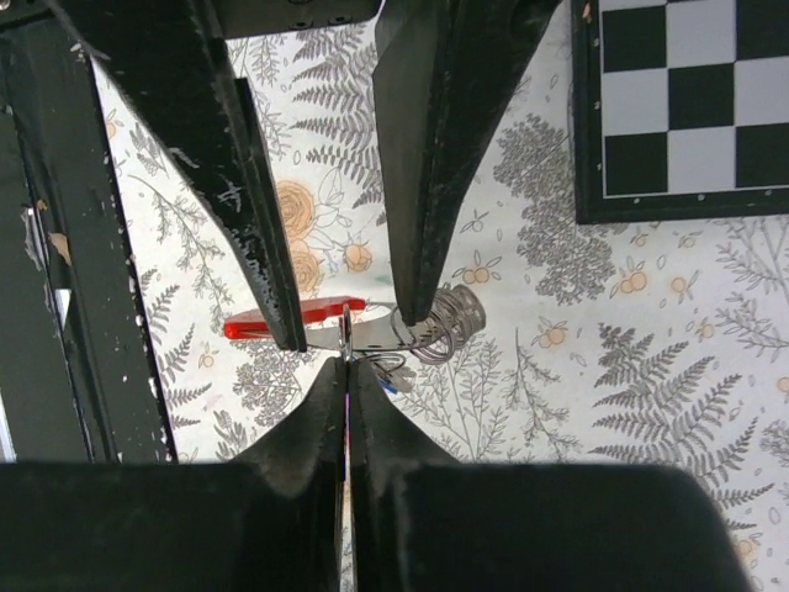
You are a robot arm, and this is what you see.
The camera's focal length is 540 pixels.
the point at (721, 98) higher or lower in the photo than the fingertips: Higher.
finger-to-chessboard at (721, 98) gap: 0.291 metres.
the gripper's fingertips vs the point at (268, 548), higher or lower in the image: Higher.
